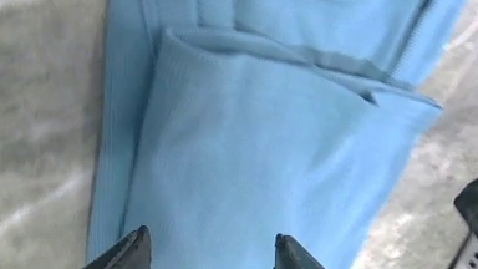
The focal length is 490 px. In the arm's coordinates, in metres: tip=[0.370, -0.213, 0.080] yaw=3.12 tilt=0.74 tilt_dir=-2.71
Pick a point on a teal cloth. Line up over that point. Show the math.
Teal cloth: pixel (264, 113)
Going straight down, the gripper lands at: (111, 157)
Offset right in the picture ≈ 0.066 m
Offset up in the picture ≈ 0.005 m
Picture right, in the arm's axes = (cos(yaw), sin(yaw)) = (cos(3.12), sin(3.12)) = (-1.000, 0.022)
Picture up, in the arm's axes = (-sin(yaw), cos(yaw)) = (-0.022, -1.000)
Move = offset right × picture right + offset up × picture up = 0.066 × (-1.000, 0.022) + 0.005 × (-0.022, -1.000) = (-0.066, -0.004) m
New position = tip + move = (0.370, -0.213) + (-0.066, -0.004) = (0.304, -0.217) m
Length of the move = √((-0.066)² + (-0.004)²) = 0.066 m
Already lined up (within 0.02 m)? 0.066 ≥ 0.02, so no
